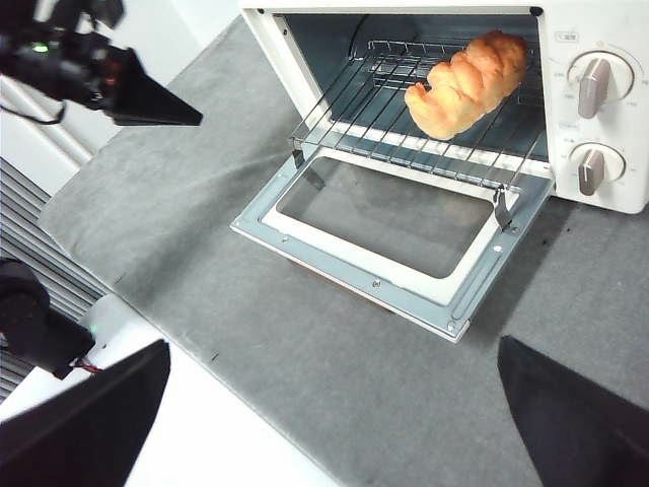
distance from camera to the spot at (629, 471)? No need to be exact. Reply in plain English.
Roughly 3 inches from the viewpoint.

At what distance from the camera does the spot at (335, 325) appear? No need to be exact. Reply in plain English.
It's 17 inches away.

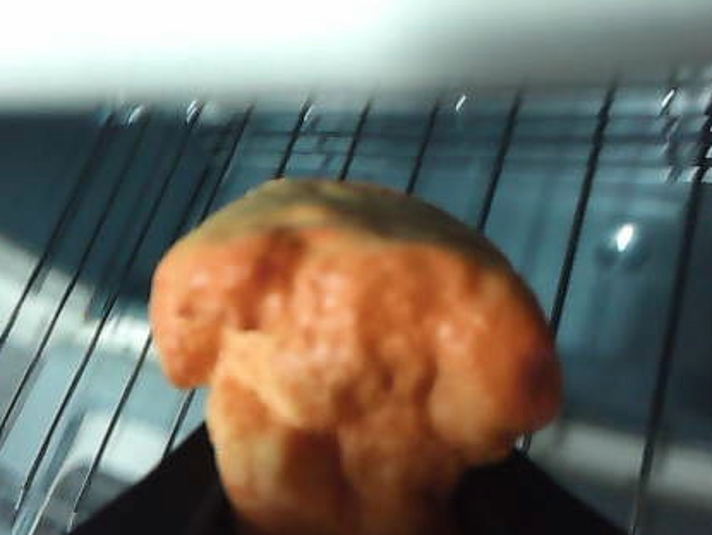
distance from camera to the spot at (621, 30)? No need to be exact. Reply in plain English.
Roughly 3 inches from the viewpoint.

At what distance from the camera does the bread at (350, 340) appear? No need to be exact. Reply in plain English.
It's 3 inches away.

